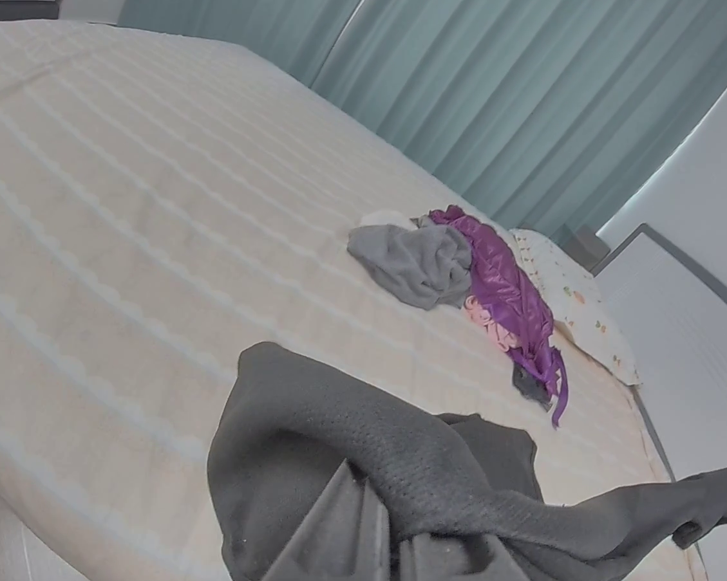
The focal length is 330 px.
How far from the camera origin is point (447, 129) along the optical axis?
1504mm

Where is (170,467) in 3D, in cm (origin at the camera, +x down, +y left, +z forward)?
(13.0, 14.4, 21.3)

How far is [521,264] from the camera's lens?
1.103 m

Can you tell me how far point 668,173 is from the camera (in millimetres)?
1179

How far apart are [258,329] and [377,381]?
14.7 cm

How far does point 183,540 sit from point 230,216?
0.379 metres

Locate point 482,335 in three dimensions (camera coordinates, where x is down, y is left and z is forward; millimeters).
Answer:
(86, -221, 597)

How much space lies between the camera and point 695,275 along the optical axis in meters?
0.805

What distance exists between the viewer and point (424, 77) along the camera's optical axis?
1404 millimetres

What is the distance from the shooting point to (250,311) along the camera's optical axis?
35.4 centimetres

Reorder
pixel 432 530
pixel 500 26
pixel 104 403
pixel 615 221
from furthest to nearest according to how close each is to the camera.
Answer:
pixel 615 221 → pixel 500 26 → pixel 104 403 → pixel 432 530

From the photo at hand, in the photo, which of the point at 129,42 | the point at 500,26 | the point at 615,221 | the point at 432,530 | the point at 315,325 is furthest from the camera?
the point at 615,221

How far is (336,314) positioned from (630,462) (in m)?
0.731

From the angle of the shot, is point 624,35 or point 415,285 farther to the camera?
point 624,35

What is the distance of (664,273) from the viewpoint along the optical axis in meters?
0.936

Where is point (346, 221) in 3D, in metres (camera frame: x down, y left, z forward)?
(-0.126, 0.032, 0.606)

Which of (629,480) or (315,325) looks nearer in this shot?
(315,325)

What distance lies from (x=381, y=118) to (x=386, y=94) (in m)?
0.122

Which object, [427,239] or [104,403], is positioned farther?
[427,239]

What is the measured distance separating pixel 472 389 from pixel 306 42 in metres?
1.782

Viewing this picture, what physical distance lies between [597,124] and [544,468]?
163.7 cm

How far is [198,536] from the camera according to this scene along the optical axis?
0.624 ft

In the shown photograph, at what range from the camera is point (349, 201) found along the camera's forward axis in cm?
68.7
